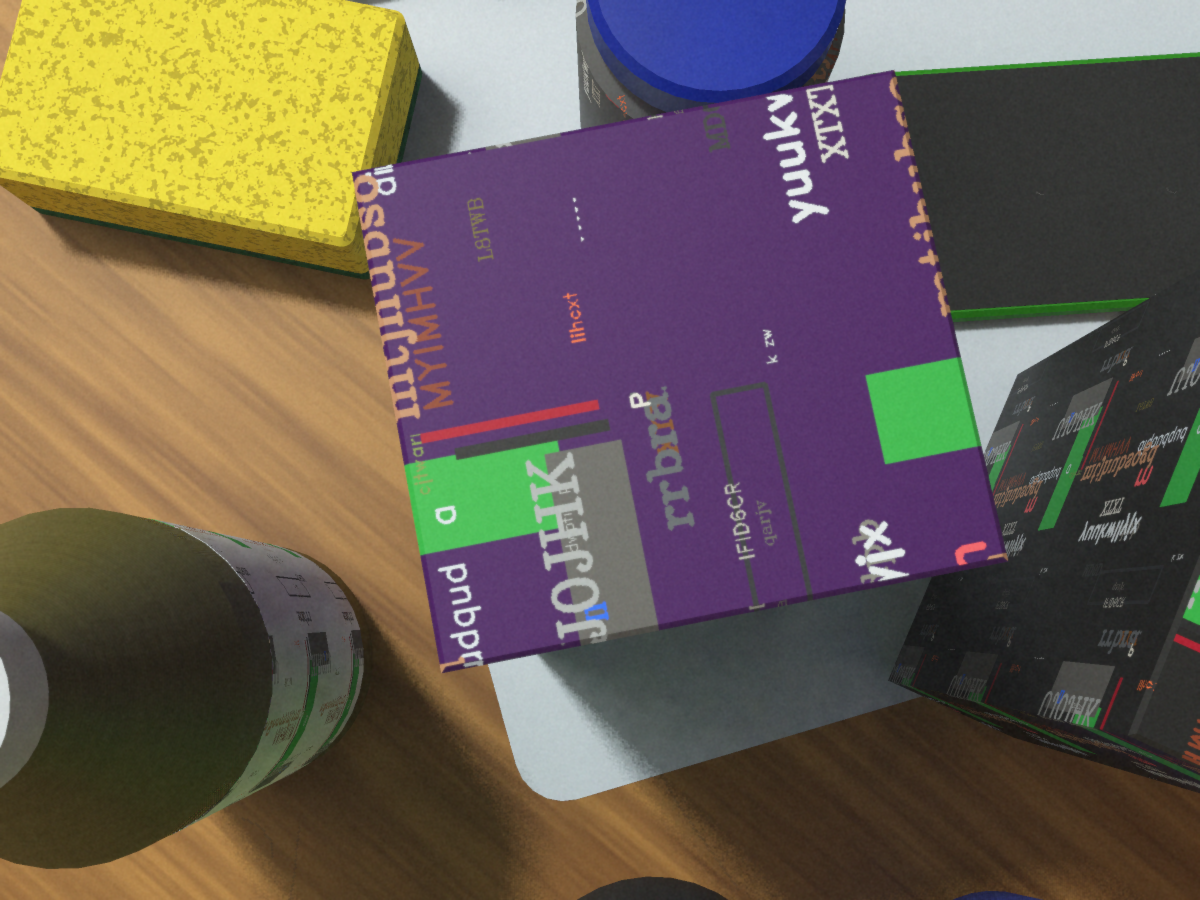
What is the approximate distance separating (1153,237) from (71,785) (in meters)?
0.313

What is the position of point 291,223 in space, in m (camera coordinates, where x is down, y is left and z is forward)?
(-0.059, 0.080, 0.350)

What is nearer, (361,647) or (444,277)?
(444,277)

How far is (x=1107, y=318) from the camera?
0.386 m

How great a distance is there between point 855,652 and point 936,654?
4.3 cm

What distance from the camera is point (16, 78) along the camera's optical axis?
0.355 m

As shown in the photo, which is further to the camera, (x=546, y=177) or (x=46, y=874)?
(x=46, y=874)

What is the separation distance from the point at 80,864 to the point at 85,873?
0.147m

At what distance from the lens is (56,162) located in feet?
1.156

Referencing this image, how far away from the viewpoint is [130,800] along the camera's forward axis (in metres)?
0.225

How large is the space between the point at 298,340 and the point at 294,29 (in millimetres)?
85

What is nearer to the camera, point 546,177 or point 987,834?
point 546,177

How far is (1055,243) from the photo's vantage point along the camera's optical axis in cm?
38.0

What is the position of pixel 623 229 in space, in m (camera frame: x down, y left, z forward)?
(-0.030, -0.003, 0.182)

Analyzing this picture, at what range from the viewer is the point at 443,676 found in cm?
37.4

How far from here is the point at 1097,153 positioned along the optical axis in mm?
383

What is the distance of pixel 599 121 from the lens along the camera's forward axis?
1.109ft

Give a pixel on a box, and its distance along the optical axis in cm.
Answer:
[673,371], 18.0 cm
